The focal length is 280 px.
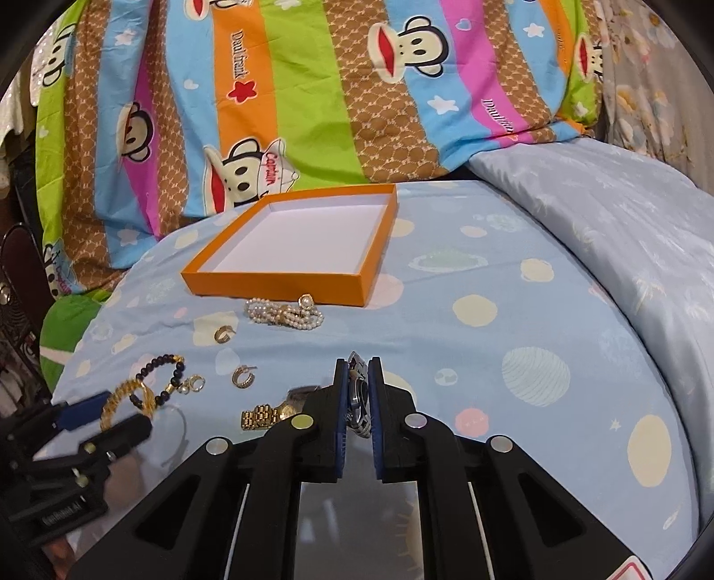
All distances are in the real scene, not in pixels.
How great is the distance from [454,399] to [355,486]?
0.07m

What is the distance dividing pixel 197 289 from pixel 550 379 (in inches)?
13.06

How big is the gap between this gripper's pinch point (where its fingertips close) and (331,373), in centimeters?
5.4

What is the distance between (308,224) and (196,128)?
400mm

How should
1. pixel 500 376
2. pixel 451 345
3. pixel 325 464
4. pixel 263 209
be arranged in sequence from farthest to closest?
1. pixel 263 209
2. pixel 451 345
3. pixel 500 376
4. pixel 325 464

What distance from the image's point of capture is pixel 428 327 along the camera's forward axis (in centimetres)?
19.5

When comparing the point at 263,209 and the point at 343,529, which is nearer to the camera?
the point at 343,529

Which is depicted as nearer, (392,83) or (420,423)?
(420,423)

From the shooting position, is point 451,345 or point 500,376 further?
point 451,345

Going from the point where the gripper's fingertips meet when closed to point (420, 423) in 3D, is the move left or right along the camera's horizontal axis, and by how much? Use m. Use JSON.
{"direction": "right", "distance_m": 0.018}

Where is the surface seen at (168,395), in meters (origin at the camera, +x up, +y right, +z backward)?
(-0.078, -0.156, -0.177)

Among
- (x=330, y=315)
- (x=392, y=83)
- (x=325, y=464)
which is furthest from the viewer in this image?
(x=392, y=83)

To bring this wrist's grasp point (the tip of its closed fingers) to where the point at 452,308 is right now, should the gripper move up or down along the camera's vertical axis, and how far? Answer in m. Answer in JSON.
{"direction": "up", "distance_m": 0.030}

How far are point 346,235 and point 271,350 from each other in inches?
6.69

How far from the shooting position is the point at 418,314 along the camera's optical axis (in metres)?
0.21

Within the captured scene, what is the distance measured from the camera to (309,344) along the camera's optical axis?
0.653 ft

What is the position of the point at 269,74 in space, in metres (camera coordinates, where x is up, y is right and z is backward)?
(0.504, -0.200, -0.439)

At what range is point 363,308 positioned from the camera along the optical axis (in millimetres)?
220

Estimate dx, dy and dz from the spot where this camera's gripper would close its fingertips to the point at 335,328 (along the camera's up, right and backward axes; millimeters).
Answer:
(15, -18, -80)

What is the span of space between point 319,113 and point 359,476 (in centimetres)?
58.3

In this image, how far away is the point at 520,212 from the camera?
30.9cm

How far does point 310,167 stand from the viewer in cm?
49.0

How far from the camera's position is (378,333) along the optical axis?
0.20m

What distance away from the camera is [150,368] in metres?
0.20

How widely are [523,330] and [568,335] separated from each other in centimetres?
4.0

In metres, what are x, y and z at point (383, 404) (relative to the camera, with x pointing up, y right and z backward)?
(-0.035, 0.008, -0.088)

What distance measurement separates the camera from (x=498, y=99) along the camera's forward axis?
464 mm
